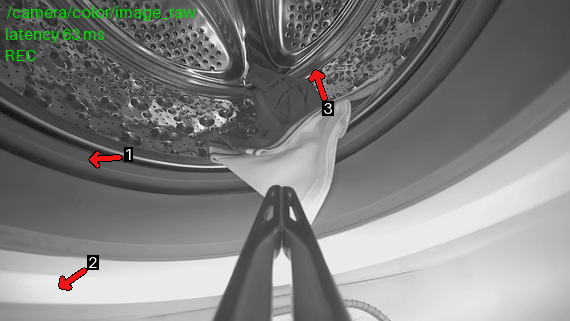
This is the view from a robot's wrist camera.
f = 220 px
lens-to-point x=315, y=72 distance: 41.1 cm
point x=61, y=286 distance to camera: 17.6 cm
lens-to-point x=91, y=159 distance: 17.5 cm
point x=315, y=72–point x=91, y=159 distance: 36.7 cm
